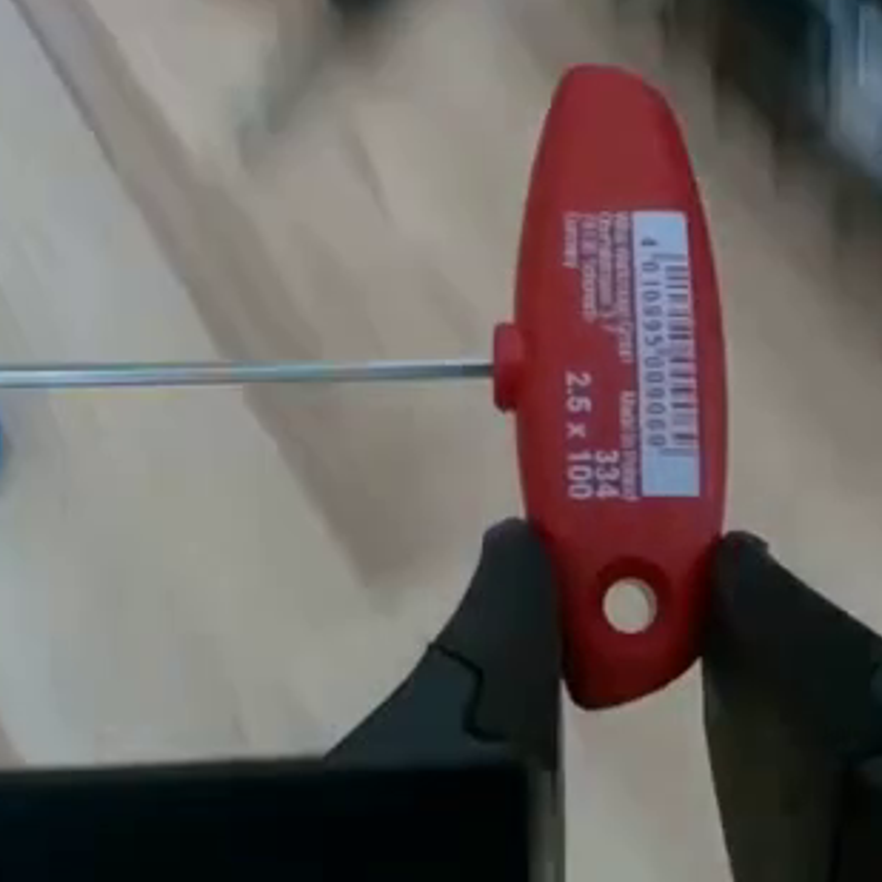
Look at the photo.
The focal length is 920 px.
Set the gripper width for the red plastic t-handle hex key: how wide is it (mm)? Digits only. 25
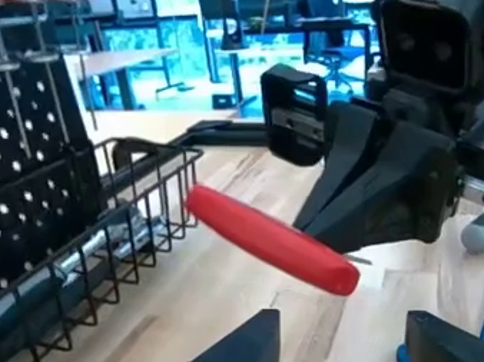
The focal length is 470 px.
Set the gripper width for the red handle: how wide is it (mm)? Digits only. 15
